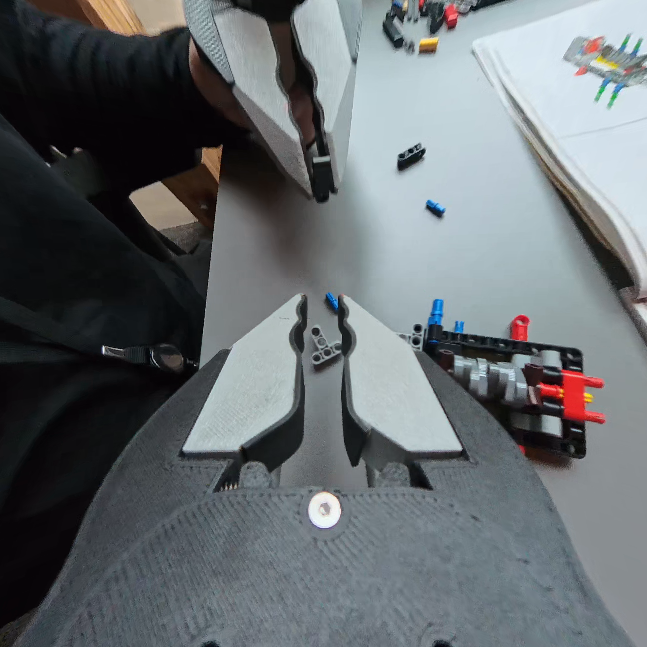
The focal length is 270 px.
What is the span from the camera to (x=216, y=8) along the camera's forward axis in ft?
0.45

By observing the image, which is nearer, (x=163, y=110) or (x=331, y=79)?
(x=331, y=79)

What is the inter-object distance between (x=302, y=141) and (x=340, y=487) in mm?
189

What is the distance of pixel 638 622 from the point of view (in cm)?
11.8

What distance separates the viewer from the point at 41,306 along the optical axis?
18.9 cm

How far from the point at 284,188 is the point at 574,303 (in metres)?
0.23

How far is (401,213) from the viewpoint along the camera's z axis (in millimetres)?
211

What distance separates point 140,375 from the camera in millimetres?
227

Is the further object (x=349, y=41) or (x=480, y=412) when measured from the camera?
(x=349, y=41)

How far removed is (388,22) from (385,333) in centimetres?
35.4

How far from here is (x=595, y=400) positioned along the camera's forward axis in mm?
146

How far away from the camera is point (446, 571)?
0.04 meters

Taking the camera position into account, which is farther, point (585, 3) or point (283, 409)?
point (585, 3)

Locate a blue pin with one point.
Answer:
(331, 301)

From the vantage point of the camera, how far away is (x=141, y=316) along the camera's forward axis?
24.1 centimetres

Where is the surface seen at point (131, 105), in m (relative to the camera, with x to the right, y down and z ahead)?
(-0.169, -0.192, 0.238)

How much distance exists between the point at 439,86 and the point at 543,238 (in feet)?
0.57

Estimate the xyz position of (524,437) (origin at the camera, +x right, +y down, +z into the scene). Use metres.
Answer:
(0.104, 0.059, 0.141)
